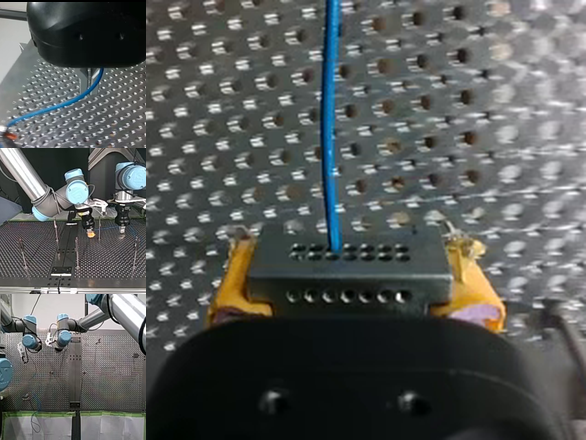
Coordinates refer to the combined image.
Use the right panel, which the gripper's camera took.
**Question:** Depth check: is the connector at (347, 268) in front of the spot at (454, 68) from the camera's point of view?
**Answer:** yes

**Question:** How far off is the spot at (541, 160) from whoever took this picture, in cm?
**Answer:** about 28.0 cm

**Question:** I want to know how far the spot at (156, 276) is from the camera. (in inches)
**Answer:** about 12.9 in

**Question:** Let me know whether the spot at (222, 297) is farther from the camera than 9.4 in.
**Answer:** no

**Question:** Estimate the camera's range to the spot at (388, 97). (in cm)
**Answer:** about 28.2 cm

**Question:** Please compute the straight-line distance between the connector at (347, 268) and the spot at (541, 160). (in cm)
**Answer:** about 19.1 cm

